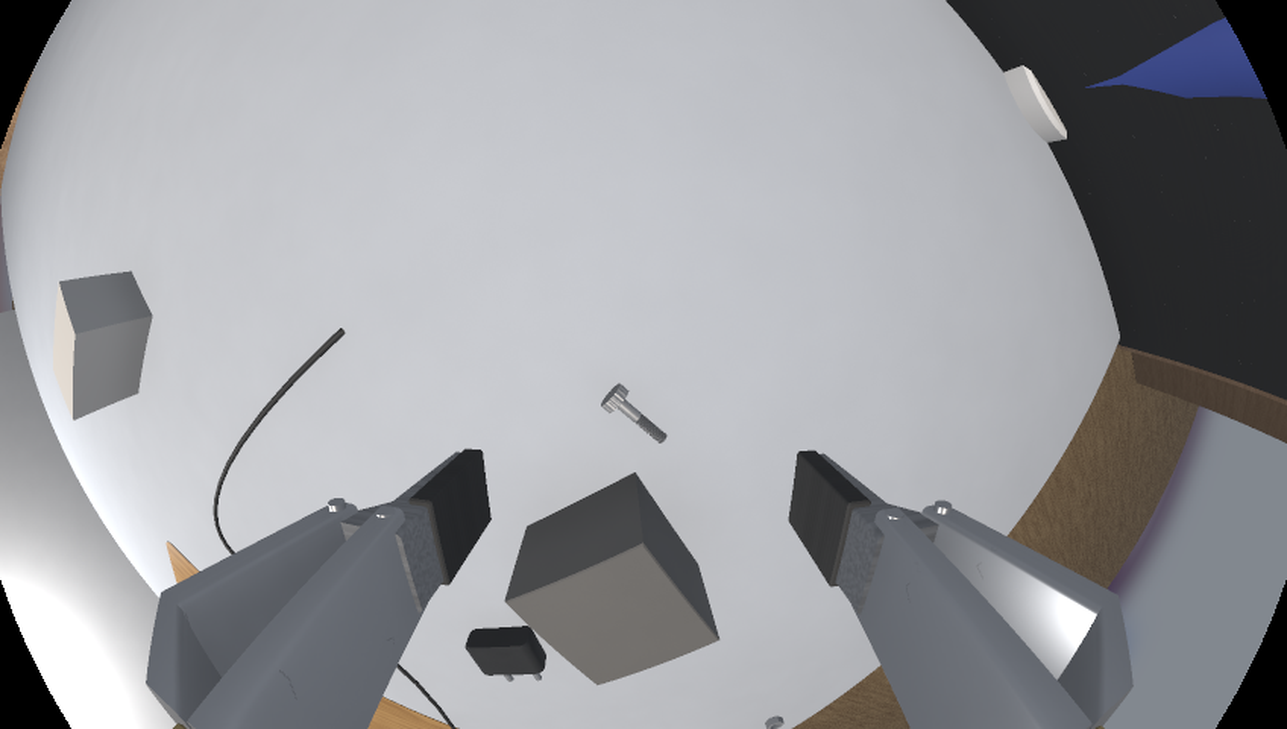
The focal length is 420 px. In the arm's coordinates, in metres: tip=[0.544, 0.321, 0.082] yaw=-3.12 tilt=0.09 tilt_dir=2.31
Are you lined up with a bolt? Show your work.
Bolt: pixel (632, 412)
Going straight down, the gripper lands at: (632, 430)
Offset right in the picture ≈ -0.001 m
Offset up in the picture ≈ 0.011 m
Picture right, in the arm's axes = (cos(yaw), sin(yaw)) = (cos(-3.12), sin(-3.12)) = (-1.000, -0.022)
Picture up, in the arm's axes = (-sin(yaw), cos(yaw)) = (0.022, -1.000)
Move = offset right * picture right + offset up * picture up = -0.001 * (-1.000, -0.022) + 0.011 * (0.022, -1.000) = (0.001, -0.011) m
New position = tip + move = (0.544, 0.321) + (0.001, -0.011) = (0.545, 0.310) m
Distance to move = sqrt(0.001^2 + (-0.011)^2) = 0.011 m
Lined up (within 0.02 m)? 0.011 < 0.02, so yes
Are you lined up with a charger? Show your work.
Charger: pixel (507, 652)
Going straight down, the gripper lands at: (632, 430)
Offset right in the picture ≈ -0.069 m
Offset up in the picture ≈ -0.126 m
Picture right, in the arm's axes = (cos(yaw), sin(yaw)) = (cos(-3.12), sin(-3.12)) = (-1.000, -0.022)
Picture up, in the arm's axes = (-sin(yaw), cos(yaw)) = (0.022, -1.000)
Move = offset right * picture right + offset up * picture up = -0.069 * (-1.000, -0.022) + (-0.126) * (0.022, -1.000) = (0.066, 0.128) m
New position = tip + move = (0.544, 0.321) + (0.066, 0.128) = (0.610, 0.449) m
Distance to move = sqrt(0.066^2 + 0.128^2) = 0.144 m
Lined up (within 0.02 m)? 0.144 >= 0.02, so no
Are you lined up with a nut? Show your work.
Nut: pixel (774, 722)
Going straight down, the gripper lands at: (632, 430)
Offset right in the picture ≈ 0.110 m
Offset up in the picture ≈ -0.260 m
Picture right, in the arm's axes = (cos(yaw), sin(yaw)) = (cos(-3.12), sin(-3.12)) = (-1.000, -0.022)
Picture up, in the arm's axes = (-sin(yaw), cos(yaw)) = (0.022, -1.000)
Move = offset right * picture right + offset up * picture up = 0.110 * (-1.000, -0.022) + (-0.260) * (0.022, -1.000) = (-0.116, 0.258) m
New position = tip + move = (0.544, 0.321) + (-0.116, 0.258) = (0.428, 0.579) m
Distance to move = sqrt((-0.116)^2 + 0.258^2) = 0.283 m
Lined up (within 0.02 m)? 0.283 >= 0.02, so no
